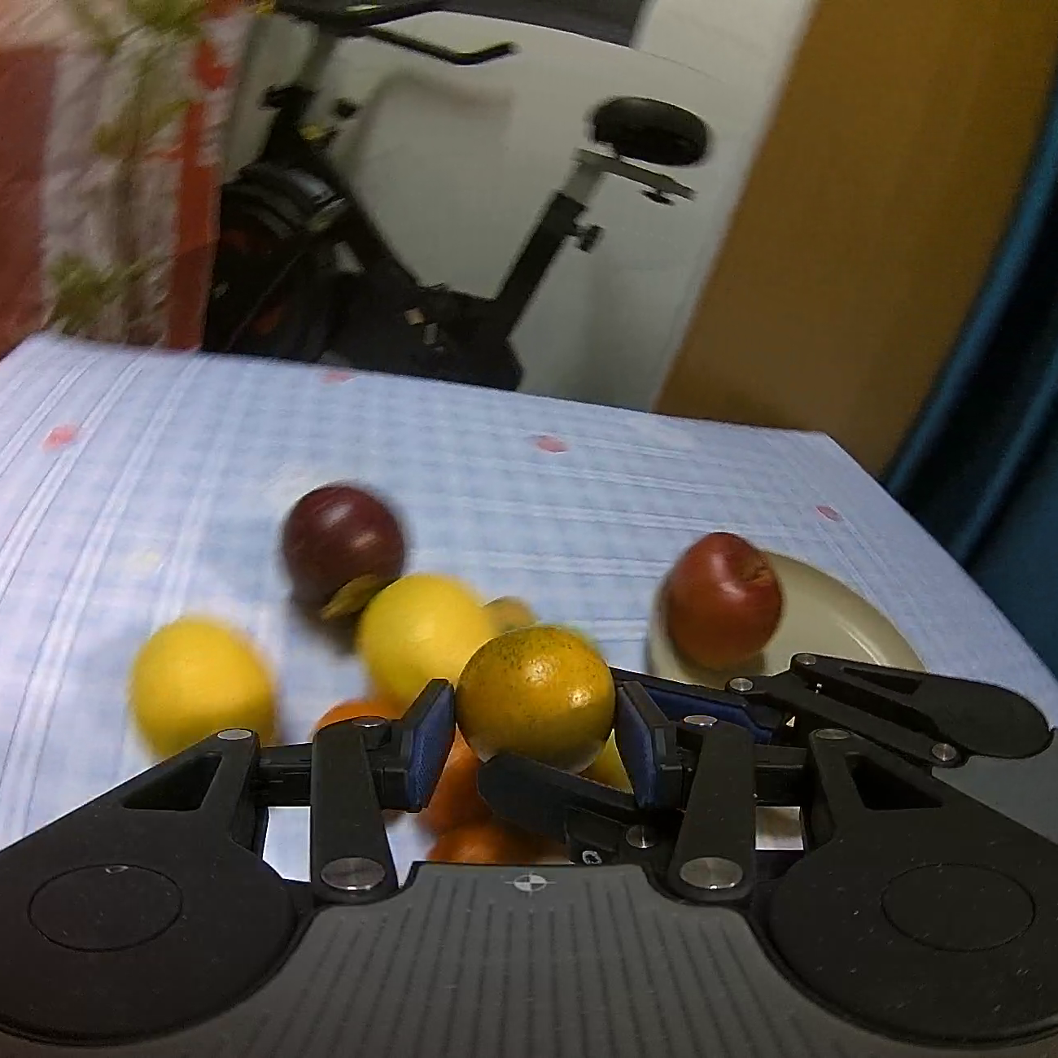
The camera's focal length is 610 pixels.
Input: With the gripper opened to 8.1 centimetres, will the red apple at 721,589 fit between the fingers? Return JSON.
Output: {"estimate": true}
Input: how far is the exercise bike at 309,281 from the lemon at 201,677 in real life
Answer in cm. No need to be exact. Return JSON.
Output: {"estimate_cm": 107}
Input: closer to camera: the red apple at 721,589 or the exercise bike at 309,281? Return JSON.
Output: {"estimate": "red apple"}
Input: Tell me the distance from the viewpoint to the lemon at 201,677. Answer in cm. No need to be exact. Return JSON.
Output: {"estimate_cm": 17}
